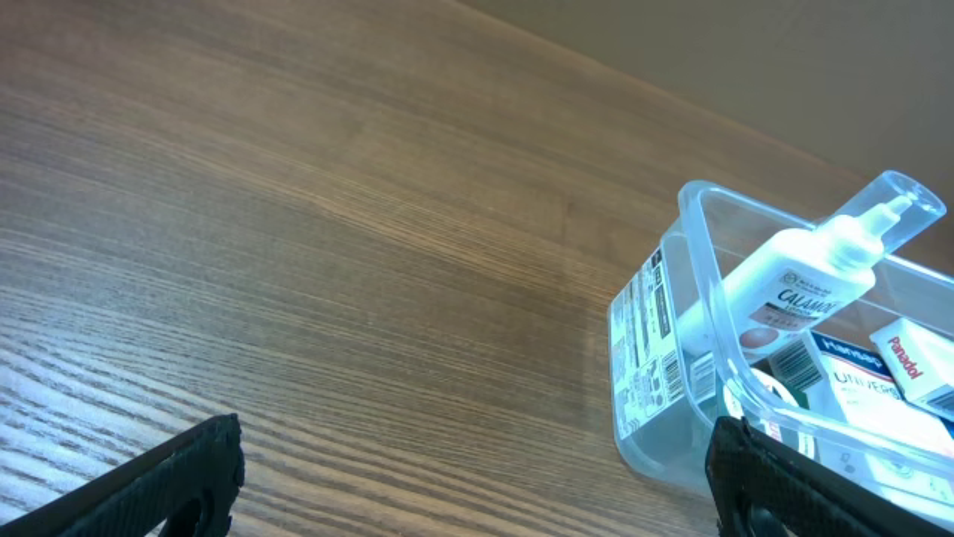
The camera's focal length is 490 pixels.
Relative to the end effector, the white box at [915, 349] falls on the right.
Looking down the gripper's axis, the fingertips are behind the white box at [915, 349] by 0.159m.
